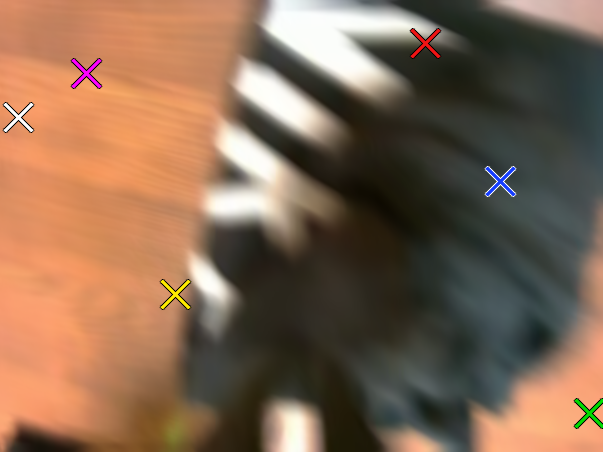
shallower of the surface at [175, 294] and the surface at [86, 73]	The surface at [86, 73]
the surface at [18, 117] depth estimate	0.258m
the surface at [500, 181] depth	0.183m
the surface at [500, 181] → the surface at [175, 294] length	0.224m
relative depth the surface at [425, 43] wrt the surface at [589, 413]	-0.078m
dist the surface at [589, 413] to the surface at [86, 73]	0.385m
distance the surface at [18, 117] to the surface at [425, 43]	0.250m
